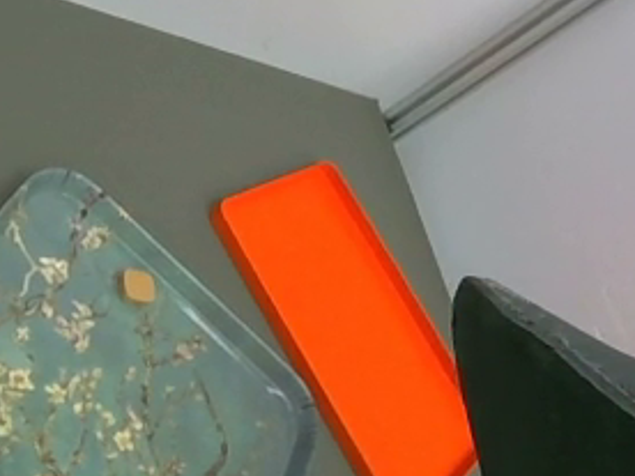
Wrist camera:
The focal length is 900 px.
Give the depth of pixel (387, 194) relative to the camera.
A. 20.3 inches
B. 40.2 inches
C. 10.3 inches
B. 40.2 inches
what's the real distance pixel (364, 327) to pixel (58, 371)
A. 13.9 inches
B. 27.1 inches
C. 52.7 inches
A. 13.9 inches
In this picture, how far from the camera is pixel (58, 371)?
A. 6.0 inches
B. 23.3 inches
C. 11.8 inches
B. 23.3 inches
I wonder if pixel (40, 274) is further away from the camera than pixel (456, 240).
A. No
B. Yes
A. No
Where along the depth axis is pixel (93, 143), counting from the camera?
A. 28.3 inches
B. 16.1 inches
A. 28.3 inches
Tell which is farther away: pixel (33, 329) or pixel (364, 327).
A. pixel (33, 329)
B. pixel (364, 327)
B. pixel (364, 327)
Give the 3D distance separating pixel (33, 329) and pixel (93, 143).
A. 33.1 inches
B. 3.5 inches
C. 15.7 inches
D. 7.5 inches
D. 7.5 inches
